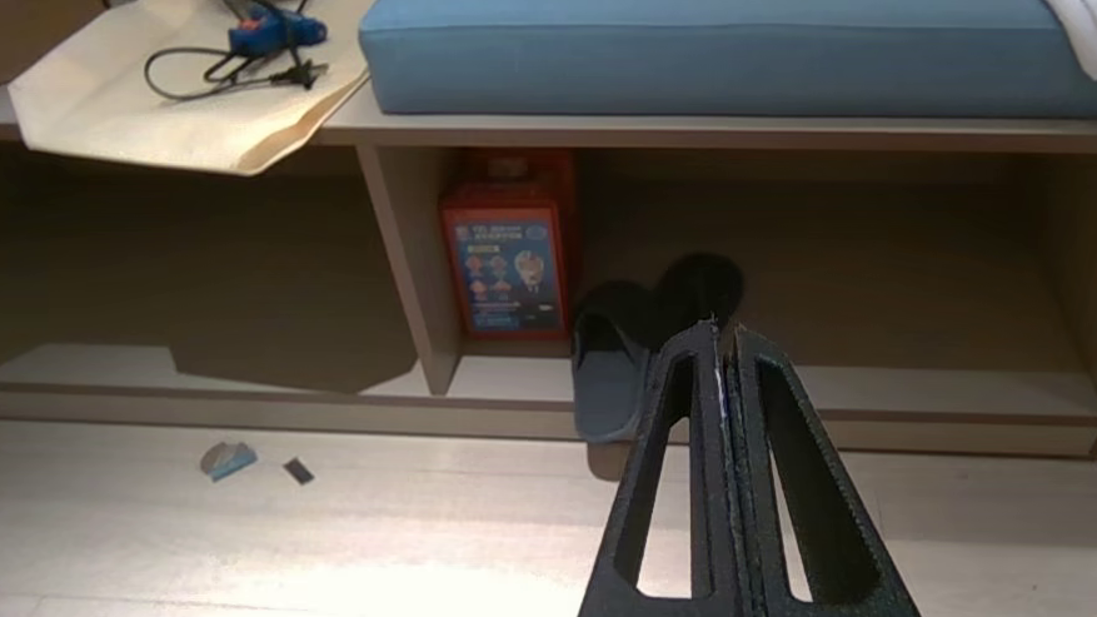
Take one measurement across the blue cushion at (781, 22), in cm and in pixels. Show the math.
True size ≈ 60.0 cm
Edges: (363, 20), (1058, 24)
Apparent size = √((1058 − 363)² + (24 − 20)²) = 695 px
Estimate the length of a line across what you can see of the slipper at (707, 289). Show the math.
True size ≈ 12.6 cm
Edges: (656, 298), (744, 284)
Apparent size = √((744 − 656)² + (298 − 284)²) = 89 px
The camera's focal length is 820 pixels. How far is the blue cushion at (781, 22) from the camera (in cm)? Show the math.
Depth = focal length × true size / apparent size = 820 × 60.0 / 695 = 70.8 cm
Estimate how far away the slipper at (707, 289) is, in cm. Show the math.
Depth = focal length × true size / apparent size = 820 × 12.6 / 89 = 116.1 cm
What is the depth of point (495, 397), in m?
1.005
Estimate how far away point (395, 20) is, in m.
0.719
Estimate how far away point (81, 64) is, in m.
0.806
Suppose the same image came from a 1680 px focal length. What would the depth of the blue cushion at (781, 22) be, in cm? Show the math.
Depth = focal length × true size / apparent size = 1680 × 60.0 / 695 = 145.0 cm
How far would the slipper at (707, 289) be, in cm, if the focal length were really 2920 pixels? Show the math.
Depth = focal length × true size / apparent size = 2920 × 12.6 / 89 = 413.4 cm
